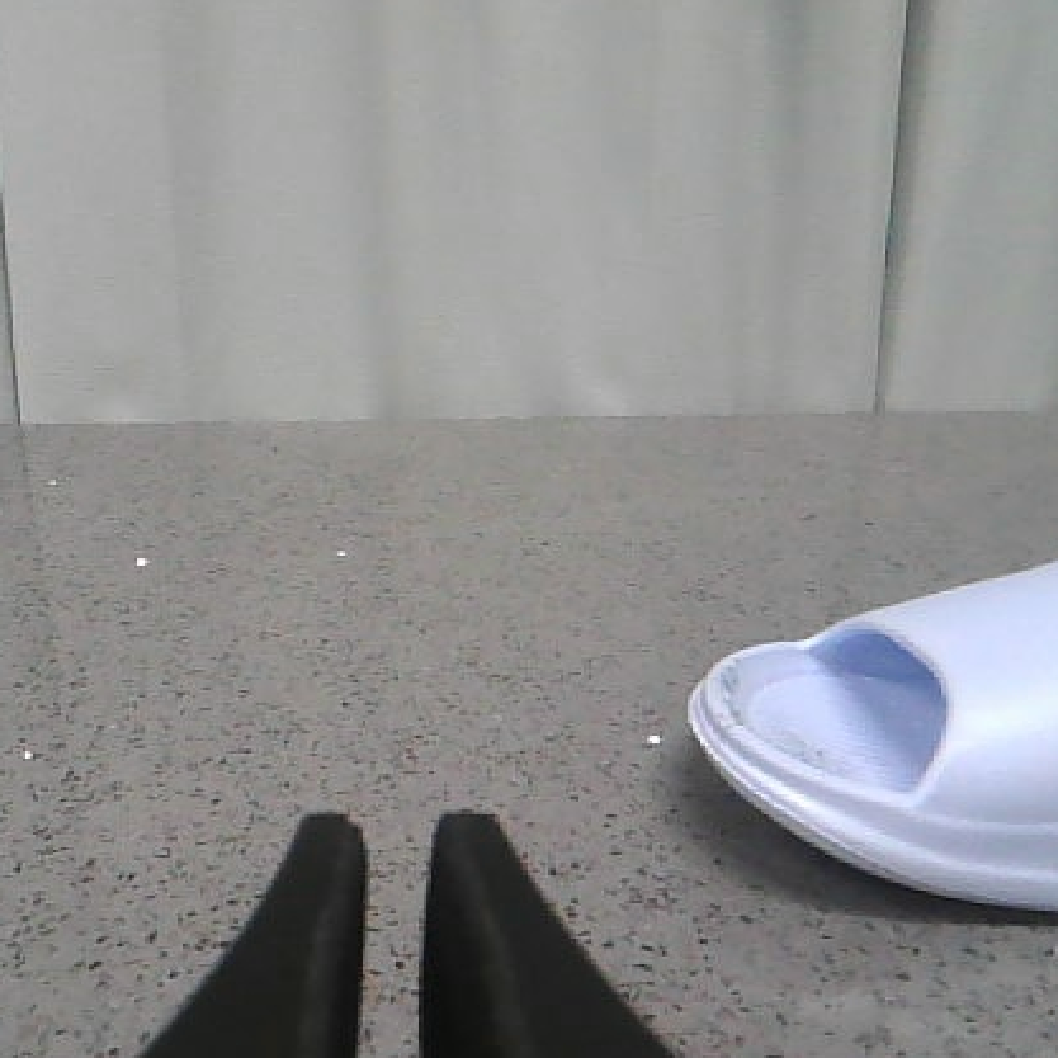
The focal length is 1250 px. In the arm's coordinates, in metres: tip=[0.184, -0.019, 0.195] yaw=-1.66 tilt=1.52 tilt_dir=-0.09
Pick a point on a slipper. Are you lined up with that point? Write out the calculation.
Slipper: at (993, 739)
Spot straight below the gripper: below the image
Gap right in the image ≈ 0.122 m
Gap up in the image ≈ 0.124 m
Image right, in the arm's axes = (cos(yaw), sin(yaw)) = (cos(-1.66), sin(-1.66)) = (-0.089, -0.996)
Image up, in the arm's axes = (-sin(yaw), cos(yaw)) = (0.996, -0.089)
Move = gap right × image right + gap up × image up = 0.122 × (-0.089, -0.996) + 0.124 × (0.996, -0.089) = (0.113, -0.133) m
Target = tip + move = (0.184, -0.019) + (0.113, -0.133) = (0.297, -0.152) m
Distance to move = √(0.113² + (-0.133)²) = 0.175 m
Lined up (within 0.02 m)? 0.175 ≥ 0.02, so no
